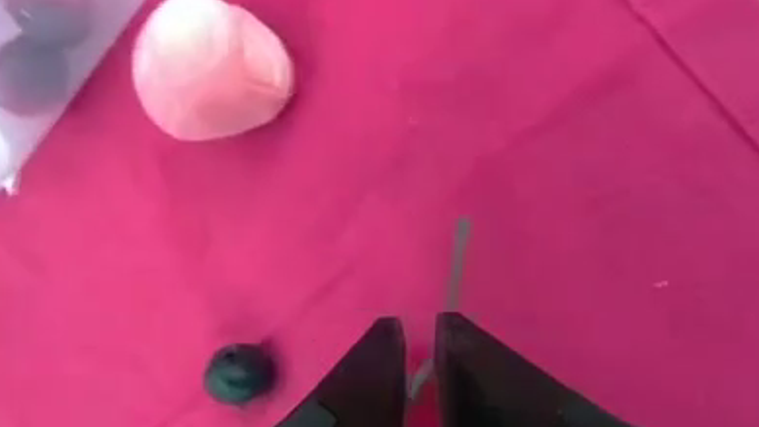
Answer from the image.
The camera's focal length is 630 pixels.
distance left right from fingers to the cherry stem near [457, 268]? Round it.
Right: 1 cm
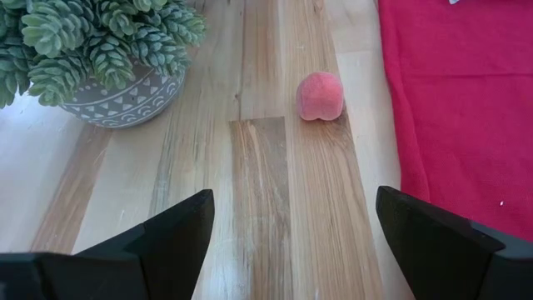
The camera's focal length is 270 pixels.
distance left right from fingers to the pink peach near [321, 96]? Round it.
Right: 2 cm
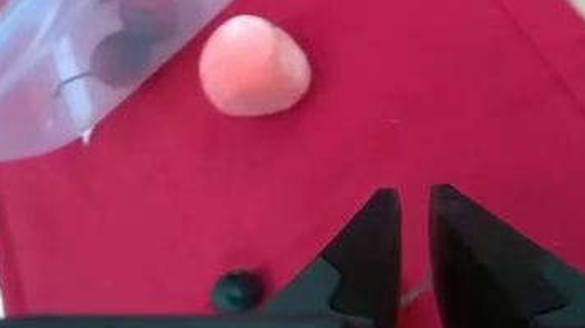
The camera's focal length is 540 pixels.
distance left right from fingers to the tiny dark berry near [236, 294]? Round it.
Left: 5 cm
